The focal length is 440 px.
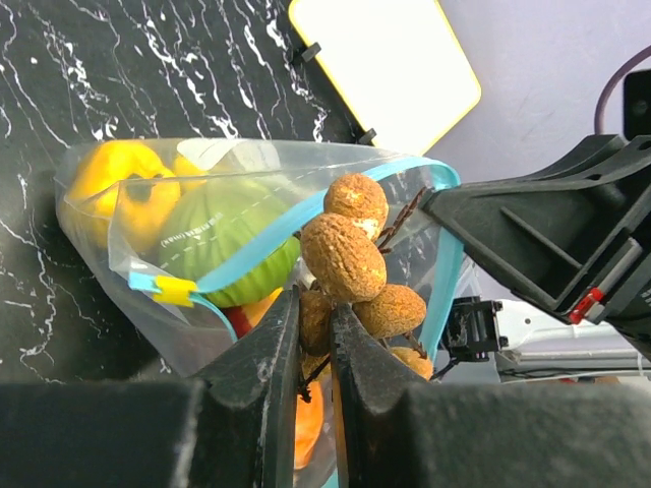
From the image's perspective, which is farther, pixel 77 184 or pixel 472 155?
pixel 472 155

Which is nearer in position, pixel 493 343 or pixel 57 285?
pixel 57 285

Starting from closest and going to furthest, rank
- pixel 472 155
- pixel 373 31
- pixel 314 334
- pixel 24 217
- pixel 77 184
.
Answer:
pixel 314 334
pixel 77 184
pixel 24 217
pixel 373 31
pixel 472 155

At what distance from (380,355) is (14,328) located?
327mm

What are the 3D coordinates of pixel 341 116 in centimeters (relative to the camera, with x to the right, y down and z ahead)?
(2.4, -19.4, 67.1)

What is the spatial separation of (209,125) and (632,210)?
0.40 metres

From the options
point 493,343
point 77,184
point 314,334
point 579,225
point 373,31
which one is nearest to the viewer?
point 314,334

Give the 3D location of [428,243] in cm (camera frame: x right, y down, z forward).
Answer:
(5.4, 0.0, 22.9)

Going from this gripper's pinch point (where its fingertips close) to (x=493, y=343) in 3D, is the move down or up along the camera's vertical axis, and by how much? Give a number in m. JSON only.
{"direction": "down", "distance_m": 0.107}

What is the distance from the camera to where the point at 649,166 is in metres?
0.21

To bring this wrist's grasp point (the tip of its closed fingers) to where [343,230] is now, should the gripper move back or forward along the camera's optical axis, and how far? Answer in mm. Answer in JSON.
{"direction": "back", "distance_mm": 27}

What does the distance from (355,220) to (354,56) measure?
570mm

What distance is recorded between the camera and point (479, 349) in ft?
1.88

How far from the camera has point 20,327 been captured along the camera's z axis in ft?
1.03

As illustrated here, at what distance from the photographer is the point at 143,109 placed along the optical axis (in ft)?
1.40

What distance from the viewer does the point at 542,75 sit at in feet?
2.26

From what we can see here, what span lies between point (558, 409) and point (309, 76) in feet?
2.15

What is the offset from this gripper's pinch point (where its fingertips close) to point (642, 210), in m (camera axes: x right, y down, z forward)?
(0.156, -0.036, 0.062)

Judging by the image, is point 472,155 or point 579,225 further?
point 472,155

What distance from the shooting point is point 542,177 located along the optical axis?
23.2 centimetres

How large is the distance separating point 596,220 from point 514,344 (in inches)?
15.09

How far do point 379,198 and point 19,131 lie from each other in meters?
0.34

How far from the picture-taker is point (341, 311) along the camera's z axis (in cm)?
12.3

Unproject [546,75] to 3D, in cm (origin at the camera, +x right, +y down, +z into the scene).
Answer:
(34.5, -26.2, 68.6)

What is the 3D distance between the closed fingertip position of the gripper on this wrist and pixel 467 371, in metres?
0.74

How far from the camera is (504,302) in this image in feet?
1.89

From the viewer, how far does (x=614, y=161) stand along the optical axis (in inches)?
8.58
